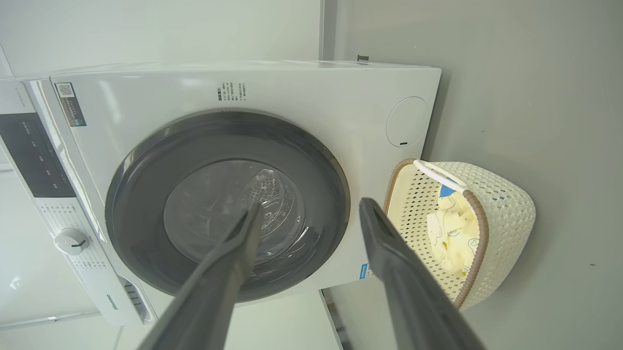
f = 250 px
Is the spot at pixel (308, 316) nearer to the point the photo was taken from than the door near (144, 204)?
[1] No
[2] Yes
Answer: [1]
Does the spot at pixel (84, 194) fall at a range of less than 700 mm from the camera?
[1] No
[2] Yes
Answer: [2]
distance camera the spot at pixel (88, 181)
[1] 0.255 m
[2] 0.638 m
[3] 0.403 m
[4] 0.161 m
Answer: [3]
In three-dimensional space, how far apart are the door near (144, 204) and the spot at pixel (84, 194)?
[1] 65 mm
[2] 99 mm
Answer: [2]
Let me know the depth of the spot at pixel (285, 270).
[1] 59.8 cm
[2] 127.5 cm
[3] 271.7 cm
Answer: [1]
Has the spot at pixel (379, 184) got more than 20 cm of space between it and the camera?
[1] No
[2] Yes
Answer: [2]
